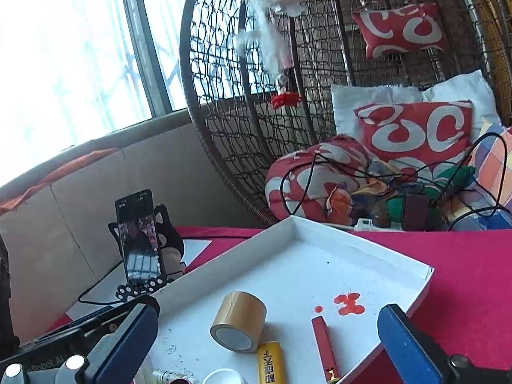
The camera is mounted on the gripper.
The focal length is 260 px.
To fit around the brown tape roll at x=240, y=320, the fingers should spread 5 cm.
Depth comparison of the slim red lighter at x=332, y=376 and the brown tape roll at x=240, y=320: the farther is the brown tape roll.
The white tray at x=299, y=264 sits 38 cm from the camera.
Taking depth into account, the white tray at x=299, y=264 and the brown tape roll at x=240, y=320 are 16 cm apart.
